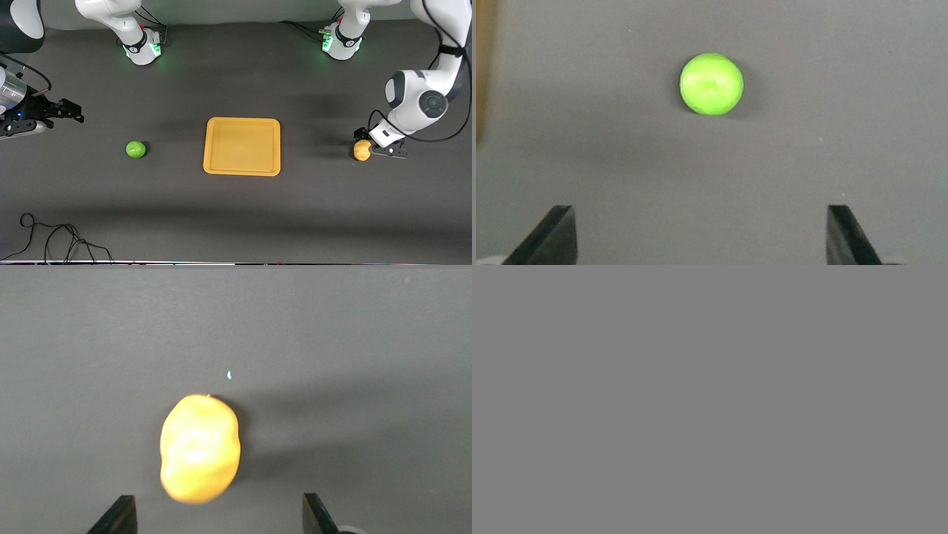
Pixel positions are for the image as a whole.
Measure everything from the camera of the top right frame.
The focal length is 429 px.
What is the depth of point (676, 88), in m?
0.570
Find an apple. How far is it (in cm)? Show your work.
Position in the image: (713, 85)
Opposite edges: (679, 84), (744, 84)
Apparent size = 744 - 679 = 65 px
Actual size ≈ 7.6 cm
Depth = focal length × actual size / apparent size = 429 × 7.6 / 65 = 50.2 cm
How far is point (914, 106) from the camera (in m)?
0.564
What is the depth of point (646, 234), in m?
0.606
